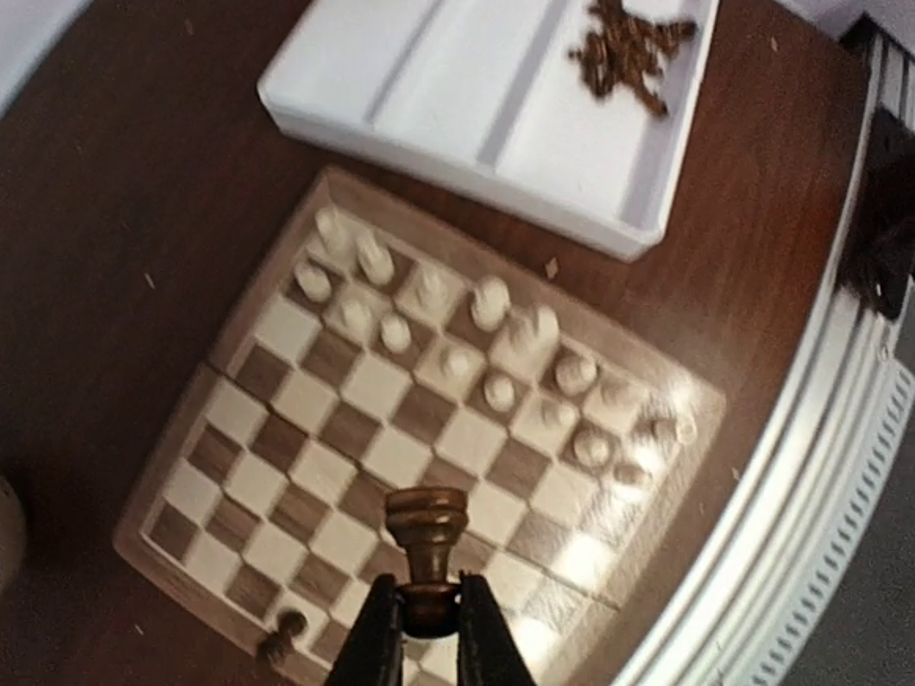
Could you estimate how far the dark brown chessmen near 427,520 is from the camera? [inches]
~3.8 in
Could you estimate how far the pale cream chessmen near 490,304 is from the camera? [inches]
~11.2 in
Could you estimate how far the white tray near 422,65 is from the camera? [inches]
~13.8 in
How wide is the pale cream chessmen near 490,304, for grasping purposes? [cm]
~2.1 cm
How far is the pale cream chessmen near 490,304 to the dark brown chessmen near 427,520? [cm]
~19.9 cm
